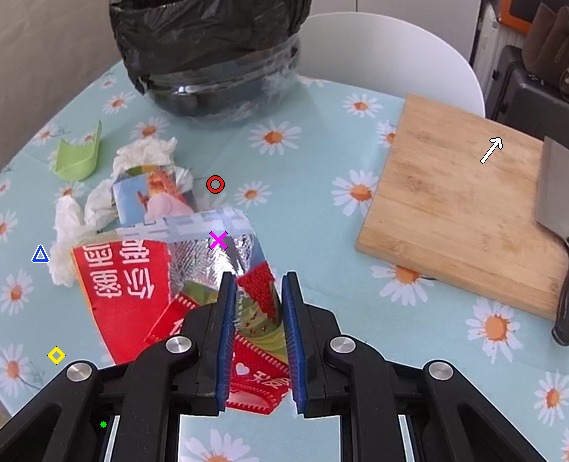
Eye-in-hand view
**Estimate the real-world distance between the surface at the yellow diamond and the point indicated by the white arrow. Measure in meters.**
0.565m.

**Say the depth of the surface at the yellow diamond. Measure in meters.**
0.252m.

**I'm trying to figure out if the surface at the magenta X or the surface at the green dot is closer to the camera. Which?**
The surface at the green dot.

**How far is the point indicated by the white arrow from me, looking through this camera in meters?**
0.343m.

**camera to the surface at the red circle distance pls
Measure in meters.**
0.356m.

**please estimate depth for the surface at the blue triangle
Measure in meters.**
0.319m.

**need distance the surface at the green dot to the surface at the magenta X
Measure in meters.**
0.089m.

